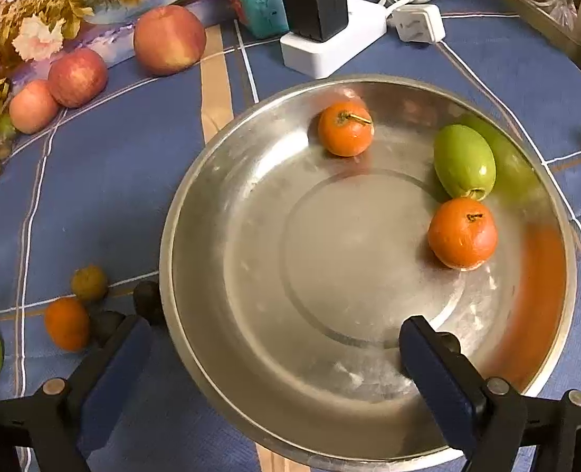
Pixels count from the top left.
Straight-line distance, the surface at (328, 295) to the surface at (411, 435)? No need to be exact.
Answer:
0.09 m.
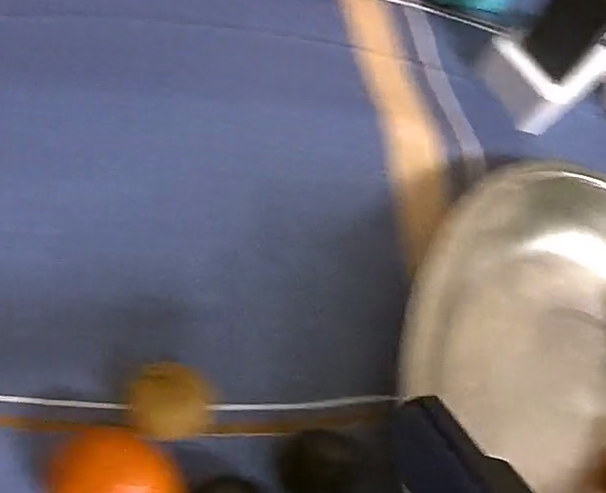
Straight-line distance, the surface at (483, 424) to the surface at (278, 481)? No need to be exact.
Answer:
0.09 m.
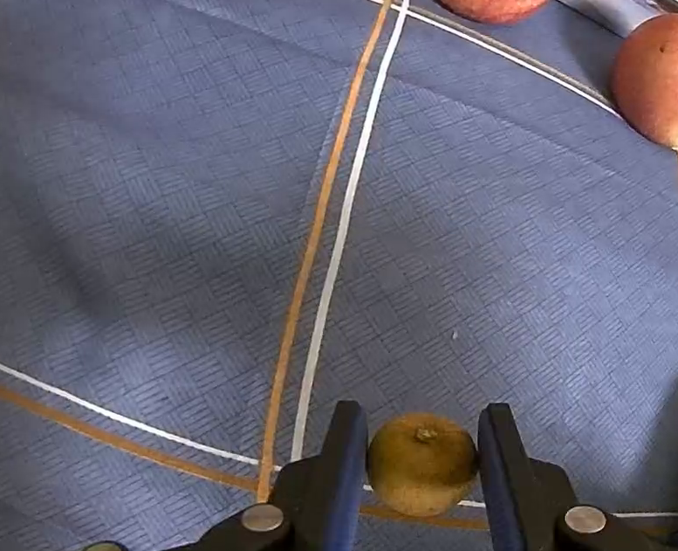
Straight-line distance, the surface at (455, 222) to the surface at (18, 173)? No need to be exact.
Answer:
0.18 m.
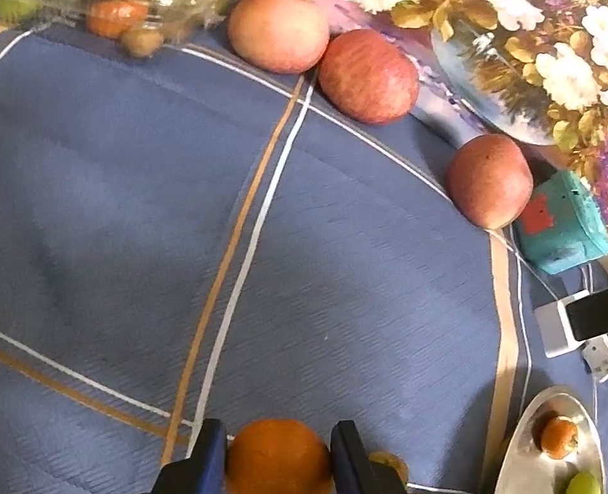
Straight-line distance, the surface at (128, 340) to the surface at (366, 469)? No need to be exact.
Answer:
0.11 m.
